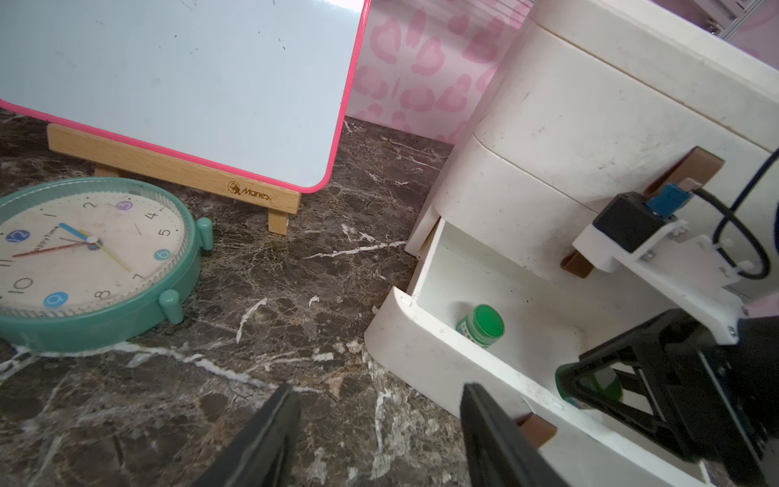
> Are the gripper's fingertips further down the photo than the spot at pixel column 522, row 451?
No.
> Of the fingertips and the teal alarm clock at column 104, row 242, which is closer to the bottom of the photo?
The fingertips are nearer the bottom of the photo than the teal alarm clock at column 104, row 242.
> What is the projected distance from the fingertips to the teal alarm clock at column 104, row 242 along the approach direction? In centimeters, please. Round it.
Looking down the gripper's axis, the fingertips are behind the teal alarm clock at column 104, row 242 by 11 centimeters.
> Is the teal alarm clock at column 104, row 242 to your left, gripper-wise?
yes
